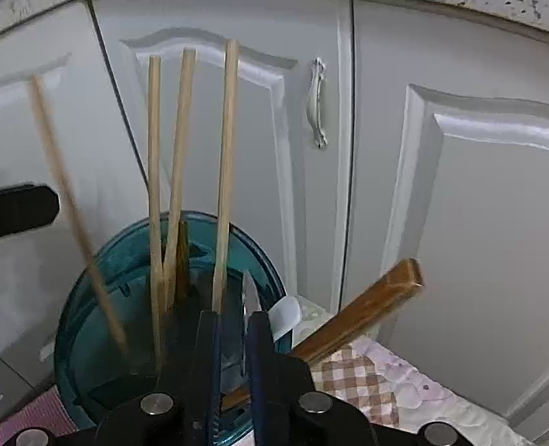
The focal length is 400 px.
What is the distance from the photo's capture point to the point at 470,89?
0.313 meters

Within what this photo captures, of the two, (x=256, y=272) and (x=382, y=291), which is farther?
(x=256, y=272)

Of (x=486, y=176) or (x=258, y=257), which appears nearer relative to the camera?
(x=258, y=257)

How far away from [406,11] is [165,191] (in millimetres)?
602

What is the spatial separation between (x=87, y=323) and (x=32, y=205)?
0.259 ft

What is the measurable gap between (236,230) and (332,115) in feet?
0.872

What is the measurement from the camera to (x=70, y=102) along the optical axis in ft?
1.925

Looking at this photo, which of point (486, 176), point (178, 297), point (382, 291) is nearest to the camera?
point (382, 291)

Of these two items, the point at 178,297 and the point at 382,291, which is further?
the point at 178,297

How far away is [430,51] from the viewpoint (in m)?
0.314

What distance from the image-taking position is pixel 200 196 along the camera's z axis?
71.2cm

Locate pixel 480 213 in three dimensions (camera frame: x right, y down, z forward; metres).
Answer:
(0.217, -0.009, 0.382)

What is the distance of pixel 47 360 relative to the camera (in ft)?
2.423

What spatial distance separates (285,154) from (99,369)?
0.375m

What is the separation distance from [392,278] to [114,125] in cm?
68.8

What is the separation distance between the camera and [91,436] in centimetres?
6.7

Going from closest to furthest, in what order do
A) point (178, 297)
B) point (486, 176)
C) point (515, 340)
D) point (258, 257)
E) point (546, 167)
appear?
point (258, 257), point (178, 297), point (546, 167), point (486, 176), point (515, 340)

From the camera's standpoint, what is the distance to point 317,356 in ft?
0.433

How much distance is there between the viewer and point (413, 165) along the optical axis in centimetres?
40.4

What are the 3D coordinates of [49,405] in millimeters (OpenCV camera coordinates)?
(-180, 152, 269)

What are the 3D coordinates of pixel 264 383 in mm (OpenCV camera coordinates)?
(-2, 36, 86)

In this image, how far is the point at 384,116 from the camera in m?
0.388

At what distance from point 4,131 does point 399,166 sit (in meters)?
0.557
